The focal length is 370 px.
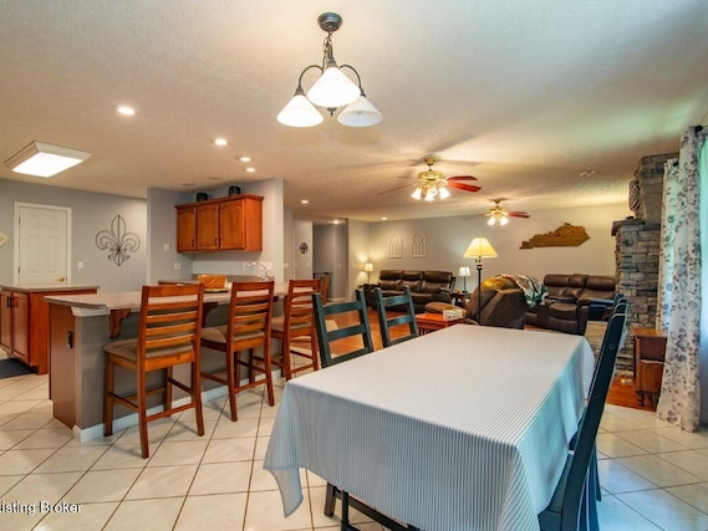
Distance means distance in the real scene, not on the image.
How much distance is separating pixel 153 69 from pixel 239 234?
2785mm

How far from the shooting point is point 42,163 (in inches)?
147

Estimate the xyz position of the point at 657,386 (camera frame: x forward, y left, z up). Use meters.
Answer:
(2.99, -2.38, -0.95)

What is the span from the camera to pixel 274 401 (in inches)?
119

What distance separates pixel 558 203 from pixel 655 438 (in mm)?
5497

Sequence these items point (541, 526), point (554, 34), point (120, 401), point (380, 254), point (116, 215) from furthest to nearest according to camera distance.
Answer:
point (380, 254)
point (116, 215)
point (120, 401)
point (554, 34)
point (541, 526)

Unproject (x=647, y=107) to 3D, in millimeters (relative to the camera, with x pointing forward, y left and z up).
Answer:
(2803, -2161, 1166)

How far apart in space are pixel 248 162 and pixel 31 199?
12.1 feet

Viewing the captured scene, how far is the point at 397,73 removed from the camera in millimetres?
2230

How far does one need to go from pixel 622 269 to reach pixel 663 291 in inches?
30.0

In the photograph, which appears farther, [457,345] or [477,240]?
[477,240]

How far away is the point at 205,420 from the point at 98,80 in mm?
2387

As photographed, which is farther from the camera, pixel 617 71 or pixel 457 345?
pixel 617 71

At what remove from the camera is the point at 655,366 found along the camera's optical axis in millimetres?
3017

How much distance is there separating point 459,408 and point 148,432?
2344 millimetres

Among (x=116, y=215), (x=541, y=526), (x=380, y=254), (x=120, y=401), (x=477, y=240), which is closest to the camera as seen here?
(x=541, y=526)

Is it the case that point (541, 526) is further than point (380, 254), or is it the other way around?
point (380, 254)

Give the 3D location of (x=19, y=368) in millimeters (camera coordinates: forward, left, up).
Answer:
(3839, 3611, -1113)

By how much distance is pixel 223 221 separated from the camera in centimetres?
499

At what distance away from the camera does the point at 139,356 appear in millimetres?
2101

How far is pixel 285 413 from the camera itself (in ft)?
4.09

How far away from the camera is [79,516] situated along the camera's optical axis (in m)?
1.64

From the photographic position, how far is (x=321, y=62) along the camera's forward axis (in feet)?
6.92
